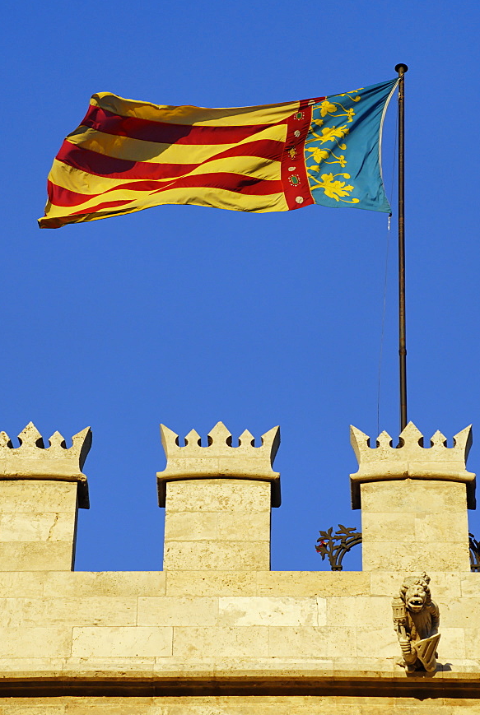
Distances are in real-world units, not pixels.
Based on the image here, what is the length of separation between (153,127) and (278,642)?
9.81 metres

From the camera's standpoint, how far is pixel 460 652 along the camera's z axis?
69.9ft

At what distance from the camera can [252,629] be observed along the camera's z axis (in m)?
21.6

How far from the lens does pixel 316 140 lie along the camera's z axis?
91.1 ft

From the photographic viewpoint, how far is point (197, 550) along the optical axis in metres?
22.2

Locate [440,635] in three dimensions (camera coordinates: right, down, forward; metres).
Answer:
(2.34, 3.24, 21.34)

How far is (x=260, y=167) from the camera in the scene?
27.5 metres

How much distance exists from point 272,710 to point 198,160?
9928mm

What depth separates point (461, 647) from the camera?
21352 mm

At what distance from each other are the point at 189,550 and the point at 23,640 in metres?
2.26

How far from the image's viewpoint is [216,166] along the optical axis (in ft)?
90.1

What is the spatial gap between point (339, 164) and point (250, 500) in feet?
22.8

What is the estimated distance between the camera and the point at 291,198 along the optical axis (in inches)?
1069

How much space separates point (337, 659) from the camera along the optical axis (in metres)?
21.3

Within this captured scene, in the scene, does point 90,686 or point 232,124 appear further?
point 232,124

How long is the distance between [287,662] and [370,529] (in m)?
2.06

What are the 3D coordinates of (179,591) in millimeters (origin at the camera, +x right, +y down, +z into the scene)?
(-730, 2810, 21911)

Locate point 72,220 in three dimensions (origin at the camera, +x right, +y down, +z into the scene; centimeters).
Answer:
(-248, -203, 2719)

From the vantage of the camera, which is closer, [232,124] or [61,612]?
[61,612]

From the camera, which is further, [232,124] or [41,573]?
[232,124]

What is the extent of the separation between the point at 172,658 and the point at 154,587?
988 mm
